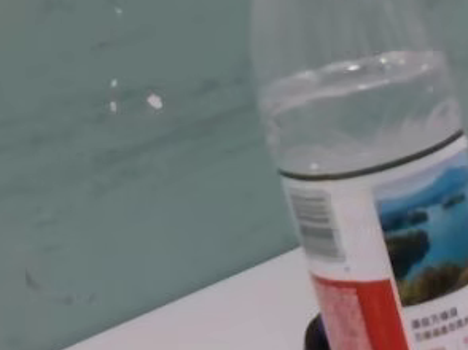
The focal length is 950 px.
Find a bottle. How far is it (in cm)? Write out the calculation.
Position in the image: (358, 102)
Edges: (284, 183), (461, 131)
Apparent size = √((461 − 284)² + (183 − 131)²) = 184 px
Physical size ≈ 5.8 cm
Depth = focal length × physical size / apparent size = 950 × 5.8 / 184 = 29.9 cm
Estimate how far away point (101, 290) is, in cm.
58.0
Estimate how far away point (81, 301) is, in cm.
57.6
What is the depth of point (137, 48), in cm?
57.3
